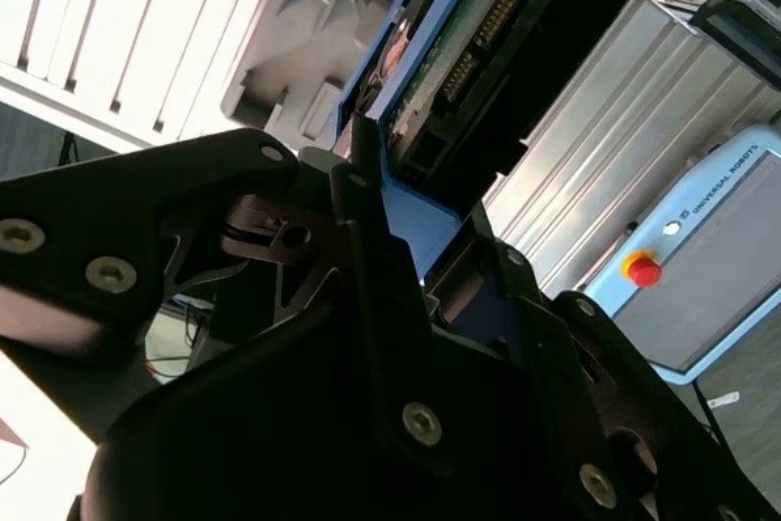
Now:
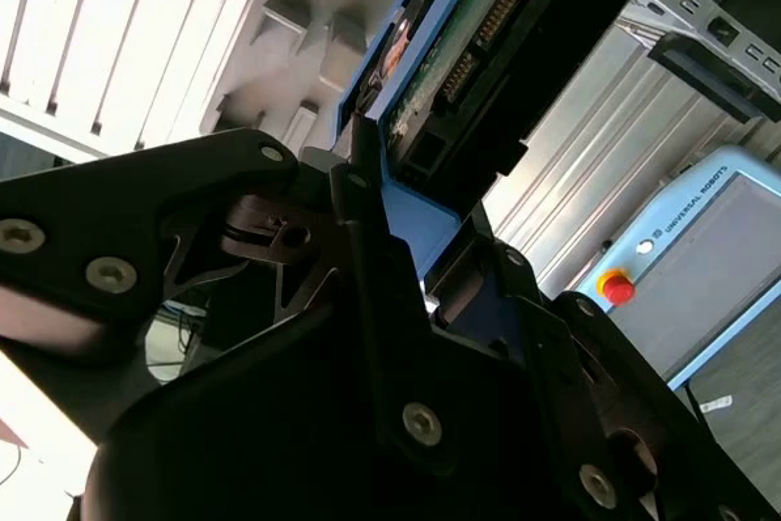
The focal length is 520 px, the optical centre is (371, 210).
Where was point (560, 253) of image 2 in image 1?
[583, 236]
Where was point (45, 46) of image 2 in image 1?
[64, 20]
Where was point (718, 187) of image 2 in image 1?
[748, 167]
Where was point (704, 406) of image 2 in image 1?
[711, 402]
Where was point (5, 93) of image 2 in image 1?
[24, 69]
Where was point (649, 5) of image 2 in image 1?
out of view
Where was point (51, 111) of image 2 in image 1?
[70, 88]
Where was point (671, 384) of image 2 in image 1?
[693, 371]
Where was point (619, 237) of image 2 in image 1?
[645, 219]
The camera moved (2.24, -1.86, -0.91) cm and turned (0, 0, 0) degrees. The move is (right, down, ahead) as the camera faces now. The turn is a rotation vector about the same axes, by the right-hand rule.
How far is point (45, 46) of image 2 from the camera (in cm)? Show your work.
Match in image 1: (64, 20)
Lens distortion: small
Without the rotation = (64, 20) rotated by (0, 0, 0) degrees = (64, 20)
Shift in y = 20 - 46 = -26 px
Pixels from centre = 20 - 210 = -190 px
Depth = (focal length * move down - pixels from centre * move ahead) / shift = (520 * (-1.86) - (-190) * (-0.91)) / (-26) = (-967.2 - 172.9) / (-26) = -1140.1 / (-26) = 43.8 cm
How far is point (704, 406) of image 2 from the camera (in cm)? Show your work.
Match in image 1: (711, 402)
Lens distortion: small
Without the rotation = (711, 402) rotated by (0, 0, 0) degrees = (711, 402)
Shift in x = 711 - 704 = 7 px, too small to triangulate
Estimated depth ~ 196.4 cm
